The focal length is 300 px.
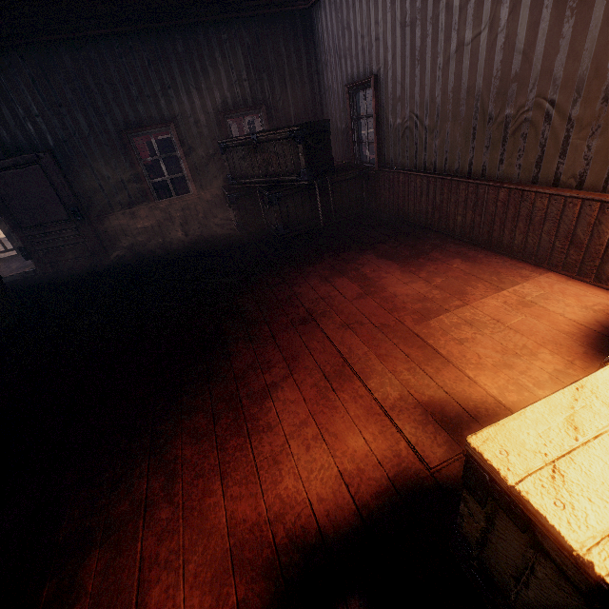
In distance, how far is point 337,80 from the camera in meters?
6.29

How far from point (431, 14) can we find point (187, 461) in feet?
18.3

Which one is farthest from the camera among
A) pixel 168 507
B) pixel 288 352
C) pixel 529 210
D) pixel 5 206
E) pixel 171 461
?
pixel 5 206

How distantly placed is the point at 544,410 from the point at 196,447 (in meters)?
2.16

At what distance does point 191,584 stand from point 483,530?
1.46 metres

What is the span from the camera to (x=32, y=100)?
554 cm

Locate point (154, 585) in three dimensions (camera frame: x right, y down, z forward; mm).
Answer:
(-791, 1483, 1606)

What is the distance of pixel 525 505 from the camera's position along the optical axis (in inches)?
35.1

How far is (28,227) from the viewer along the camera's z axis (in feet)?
20.2

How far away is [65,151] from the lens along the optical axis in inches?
237

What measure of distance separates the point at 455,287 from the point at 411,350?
1.21 metres

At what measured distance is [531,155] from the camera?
3260 mm

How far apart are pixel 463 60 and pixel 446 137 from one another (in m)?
0.84

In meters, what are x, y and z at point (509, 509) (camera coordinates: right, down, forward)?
(0.65, 0.65, 0.96)

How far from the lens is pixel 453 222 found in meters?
4.54

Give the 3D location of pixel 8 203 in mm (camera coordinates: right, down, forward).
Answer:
(-5749, -1966, 5906)

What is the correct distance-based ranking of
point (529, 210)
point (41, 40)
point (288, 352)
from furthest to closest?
1. point (41, 40)
2. point (529, 210)
3. point (288, 352)

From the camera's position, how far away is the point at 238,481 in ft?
6.58

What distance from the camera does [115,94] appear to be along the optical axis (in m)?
5.89

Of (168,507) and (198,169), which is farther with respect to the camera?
(198,169)

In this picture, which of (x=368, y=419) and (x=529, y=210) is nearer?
(x=368, y=419)

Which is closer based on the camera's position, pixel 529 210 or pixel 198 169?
pixel 529 210

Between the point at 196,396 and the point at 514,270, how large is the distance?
372 cm
